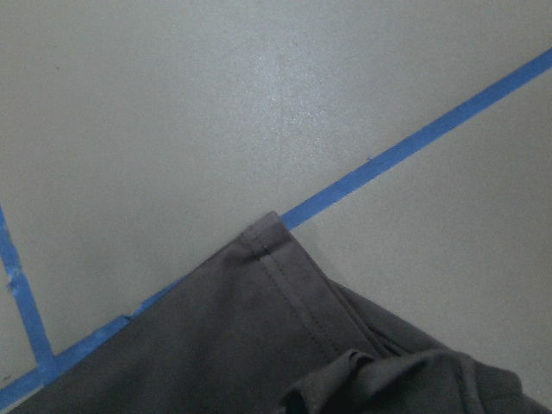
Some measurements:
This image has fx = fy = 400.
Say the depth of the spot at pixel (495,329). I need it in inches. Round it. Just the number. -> 7
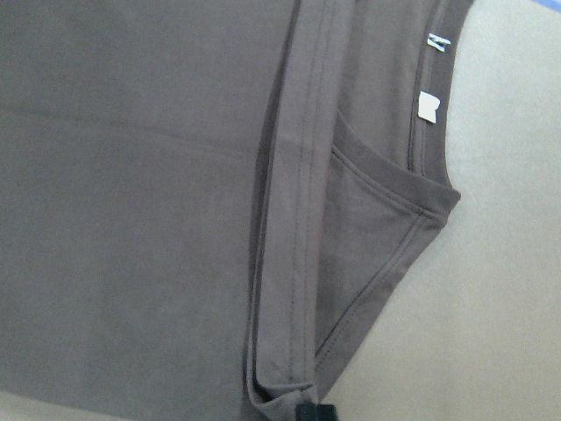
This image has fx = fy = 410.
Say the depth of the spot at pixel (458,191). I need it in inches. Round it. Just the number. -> 10
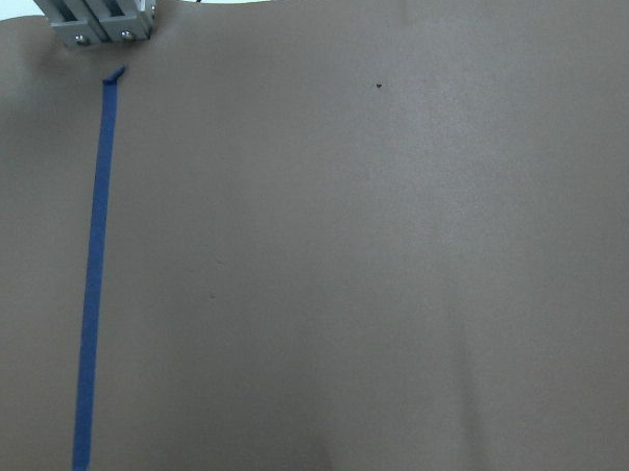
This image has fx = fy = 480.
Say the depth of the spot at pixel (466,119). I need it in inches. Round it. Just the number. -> 12
